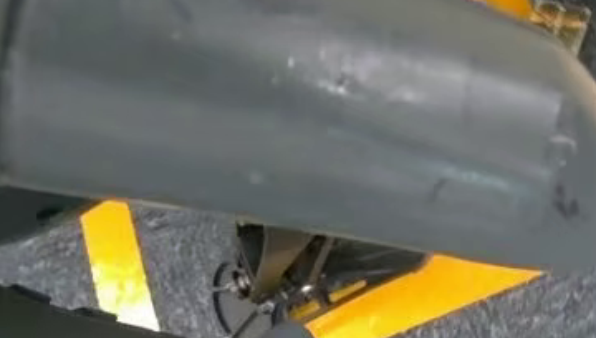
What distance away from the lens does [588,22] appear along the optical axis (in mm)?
688

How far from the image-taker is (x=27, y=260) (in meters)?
0.868

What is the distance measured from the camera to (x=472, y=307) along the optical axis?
661 mm

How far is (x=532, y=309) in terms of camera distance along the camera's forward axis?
2.097 feet

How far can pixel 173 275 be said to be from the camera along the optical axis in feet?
2.636

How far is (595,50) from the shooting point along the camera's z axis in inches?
26.76

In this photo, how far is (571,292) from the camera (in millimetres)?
628
